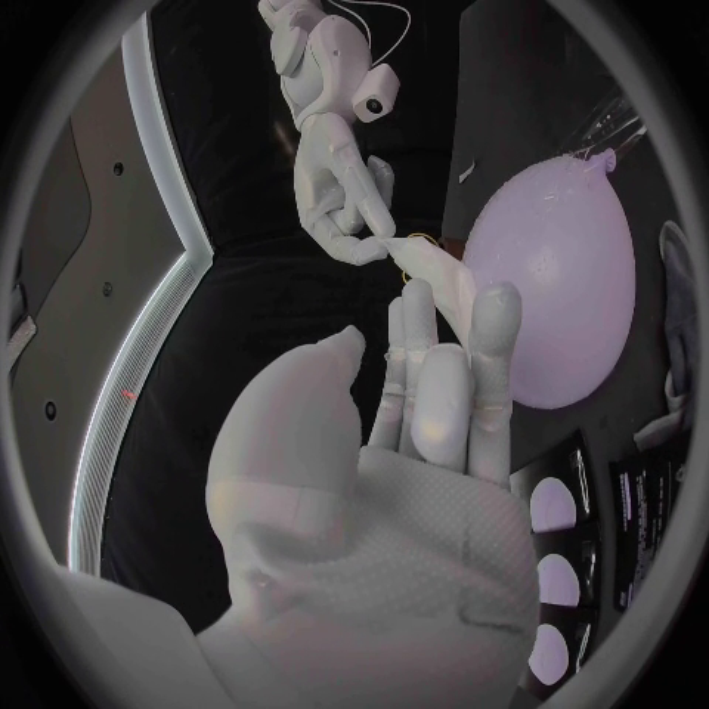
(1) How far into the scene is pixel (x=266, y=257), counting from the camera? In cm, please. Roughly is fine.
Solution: 122 centimeters
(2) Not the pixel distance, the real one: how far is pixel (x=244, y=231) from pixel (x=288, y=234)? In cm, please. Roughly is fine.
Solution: 38 centimeters
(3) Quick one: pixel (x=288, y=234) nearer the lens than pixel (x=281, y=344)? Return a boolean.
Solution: false
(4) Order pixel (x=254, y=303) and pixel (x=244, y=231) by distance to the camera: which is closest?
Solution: pixel (x=254, y=303)
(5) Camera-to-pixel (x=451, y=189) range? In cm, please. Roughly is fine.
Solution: 49 centimeters
